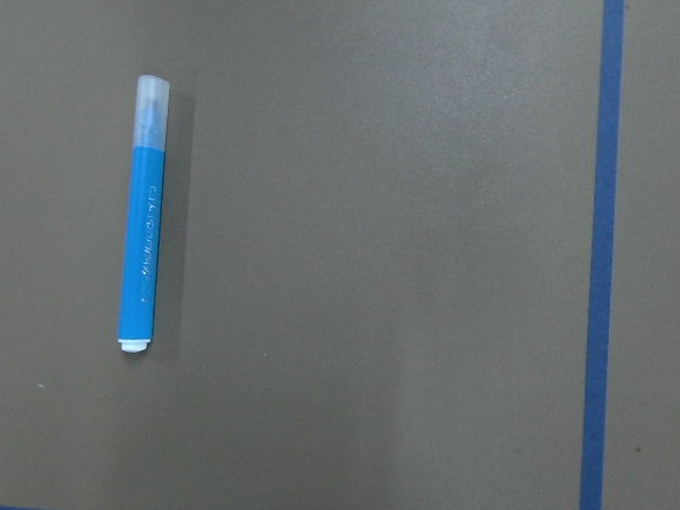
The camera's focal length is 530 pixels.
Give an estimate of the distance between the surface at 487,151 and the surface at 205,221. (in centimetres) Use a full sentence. A string stretched from the surface at 487,151 to the surface at 205,221 would measure 14.4 cm.
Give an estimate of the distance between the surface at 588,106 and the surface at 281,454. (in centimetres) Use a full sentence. A string stretched from the surface at 588,106 to the surface at 281,454 would measure 22.6 cm.
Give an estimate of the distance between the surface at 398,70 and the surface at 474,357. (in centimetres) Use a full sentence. A string stretched from the surface at 398,70 to the surface at 474,357 would measure 14.7 cm.
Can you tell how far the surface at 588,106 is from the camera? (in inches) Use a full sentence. The range from the camera to the surface at 588,106 is 10.2 in.
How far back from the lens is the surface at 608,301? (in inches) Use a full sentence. The surface at 608,301 appears at a camera distance of 9.9 in.
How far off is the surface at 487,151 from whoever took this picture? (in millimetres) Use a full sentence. The distance between the lens and the surface at 487,151 is 260 mm.
